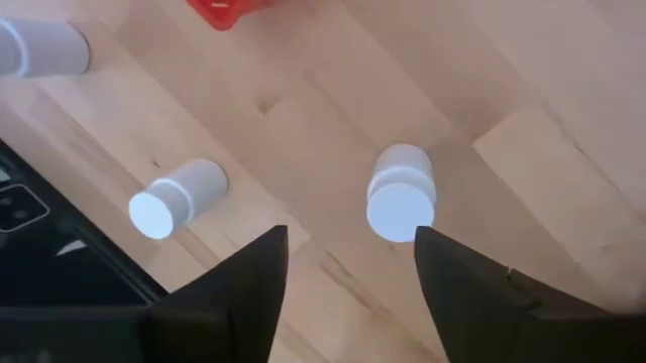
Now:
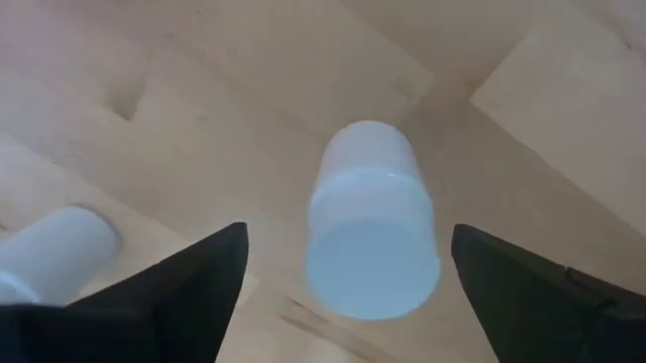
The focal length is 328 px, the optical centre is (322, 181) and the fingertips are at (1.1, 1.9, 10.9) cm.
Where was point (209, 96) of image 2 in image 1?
[317, 112]
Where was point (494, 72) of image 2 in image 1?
[488, 132]
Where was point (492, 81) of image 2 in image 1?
[486, 137]
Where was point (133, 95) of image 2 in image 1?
[273, 102]
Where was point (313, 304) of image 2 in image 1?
[344, 258]
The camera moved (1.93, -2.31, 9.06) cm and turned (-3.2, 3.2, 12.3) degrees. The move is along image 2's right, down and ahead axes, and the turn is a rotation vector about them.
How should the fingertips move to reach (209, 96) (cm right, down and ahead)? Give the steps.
Same point in image 1: (317, 112)
Lens distortion: small
Without the rotation = (317, 112) rotated by (3.2, -3.2, -12.3) degrees = (282, 97)
Disparity in x = 282 - 209 = 73 px
Pixels from centre = 282 - 322 = -40 px
Depth = (focal length · move right - pixels from centre · move ahead) / disparity = (328 · 1.93 - (-40) · 9.06) / 73 = (633.04 - (-362.4)) / 73 = 995.44 / 73 = 13.6 cm
Right of the camera = (x - centre x) · depth / focal length = (209 - 322) · 13.6 / 328 = -4.7 cm
Down from the camera = (y - centre y) · depth / focal length = (96 - 181) · 13.6 / 328 = -3.5 cm
From the fingertips = (right, down, depth) - fingertips = (-4.7, -3.5, 13.6) - (1.1, 1.9, 10.9) = (-5.8, -5.4, 2.7) cm
Between the fingers? no
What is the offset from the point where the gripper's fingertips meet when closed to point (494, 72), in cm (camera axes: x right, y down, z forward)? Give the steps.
Same point in image 1: (488, 132)
Lens distortion: small
Without the rotation = (488, 132) rotated by (3.2, -3.2, -12.3) degrees = (452, 83)
Disparity in x = 452 - 494 = -42 px
Pixels from centre = 452 - 322 = 130 px
Depth = (focal length · move right - pixels from centre · move ahead) / disparity = (328 · 1.93 - 130 · 9.06) / (-42) = (633.04 - 1177.8) / (-42) = -544.76 / (-42) = 13.0 cm
Right of the camera = (x - centre x) · depth / focal length = (494 - 322) · 13.0 / 328 = 6.8 cm
Down from the camera = (y - centre y) · depth / focal length = (72 - 181) · 13.0 / 328 = -4.3 cm
From the fingertips = (right, down, depth) - fingertips = (6.8, -4.3, 13.0) - (1.1, 1.9, 10.9) = (5.7, -6.2, 2.1) cm
Between the fingers? no
